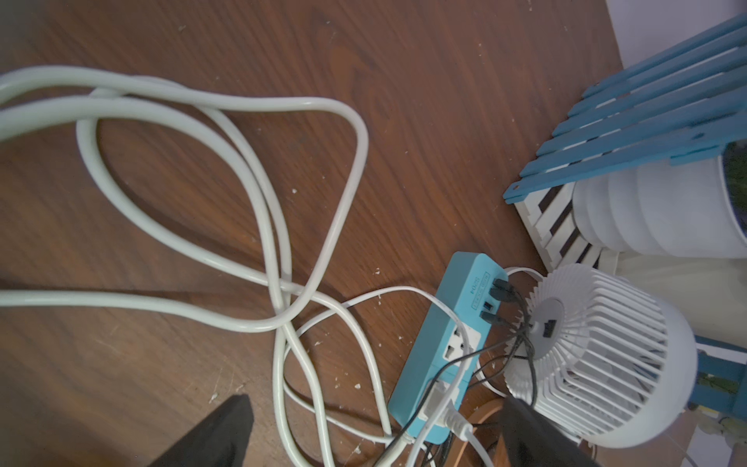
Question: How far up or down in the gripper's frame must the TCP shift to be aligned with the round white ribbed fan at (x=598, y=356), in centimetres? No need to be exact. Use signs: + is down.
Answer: 6

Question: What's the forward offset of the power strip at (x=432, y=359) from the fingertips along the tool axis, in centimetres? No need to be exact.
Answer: 9

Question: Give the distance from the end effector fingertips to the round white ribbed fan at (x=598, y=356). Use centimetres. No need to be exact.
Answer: 18

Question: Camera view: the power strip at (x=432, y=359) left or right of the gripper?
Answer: right

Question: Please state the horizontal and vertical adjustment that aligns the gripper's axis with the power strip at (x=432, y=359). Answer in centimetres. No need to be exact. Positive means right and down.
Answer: [5, 9]

